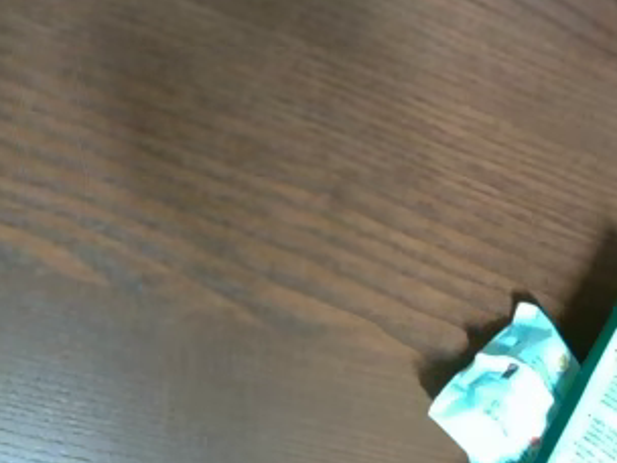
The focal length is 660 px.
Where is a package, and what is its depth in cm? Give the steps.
Pixel: (490, 407)
Endpoints: (467, 456), (565, 348)
Size in the image = √((565 - 467)² + (456 - 348)²) = 146 px
Physical size ≈ 7.3 cm
Distance = focal length · physical size / size in the image = 660 · 7.3 / 146 = 33.0 cm
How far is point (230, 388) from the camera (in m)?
0.318
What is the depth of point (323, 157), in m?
0.330
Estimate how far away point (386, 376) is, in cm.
33.6
